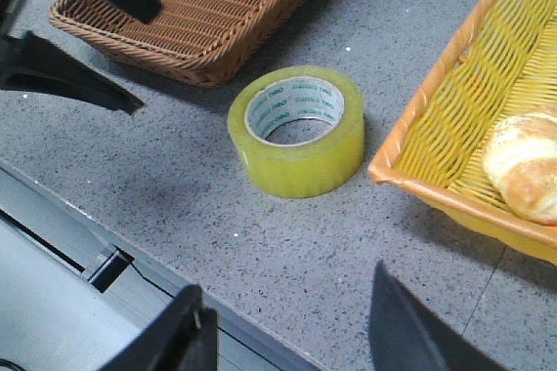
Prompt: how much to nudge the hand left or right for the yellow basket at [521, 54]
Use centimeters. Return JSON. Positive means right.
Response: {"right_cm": 20.5}

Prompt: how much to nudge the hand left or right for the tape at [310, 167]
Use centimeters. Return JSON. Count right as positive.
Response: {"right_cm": 1.8}

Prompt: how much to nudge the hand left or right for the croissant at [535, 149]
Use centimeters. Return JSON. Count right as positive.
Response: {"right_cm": 15.8}

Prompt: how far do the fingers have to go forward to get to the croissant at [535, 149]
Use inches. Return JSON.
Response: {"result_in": 7.8}

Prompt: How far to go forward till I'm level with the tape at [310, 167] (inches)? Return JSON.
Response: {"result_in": 9.8}

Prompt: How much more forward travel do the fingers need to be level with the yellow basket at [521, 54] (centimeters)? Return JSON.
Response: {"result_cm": 34.2}

